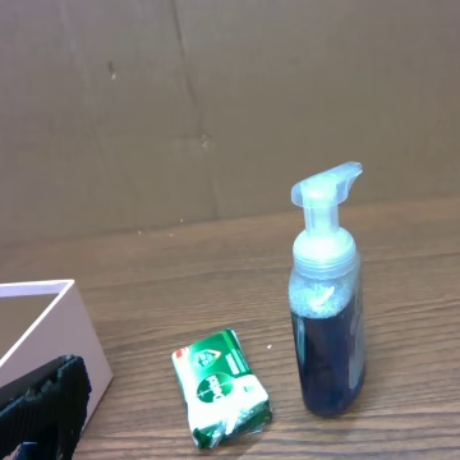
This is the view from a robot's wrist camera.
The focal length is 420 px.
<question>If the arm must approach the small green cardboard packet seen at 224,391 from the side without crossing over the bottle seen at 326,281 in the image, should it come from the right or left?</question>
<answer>Left</answer>
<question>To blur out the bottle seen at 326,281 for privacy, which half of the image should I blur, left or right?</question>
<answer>Right</answer>
